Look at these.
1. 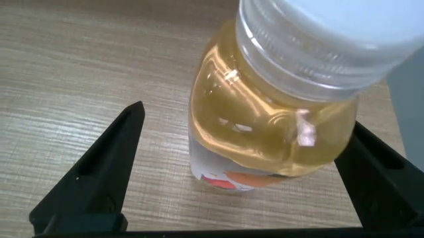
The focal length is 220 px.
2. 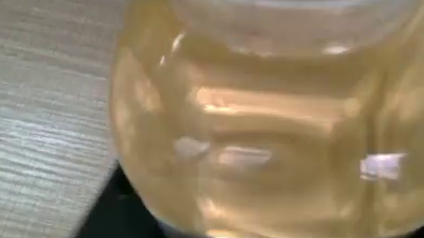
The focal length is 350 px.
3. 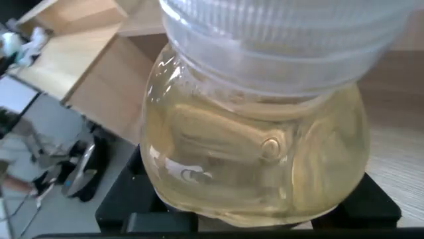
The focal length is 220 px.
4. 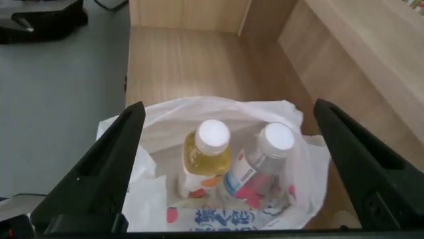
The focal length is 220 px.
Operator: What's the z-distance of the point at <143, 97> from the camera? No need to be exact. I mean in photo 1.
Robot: About 9 inches
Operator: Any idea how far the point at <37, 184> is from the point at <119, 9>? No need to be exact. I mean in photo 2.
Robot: About 4 inches
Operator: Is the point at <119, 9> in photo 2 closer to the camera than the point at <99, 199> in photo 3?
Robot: Yes
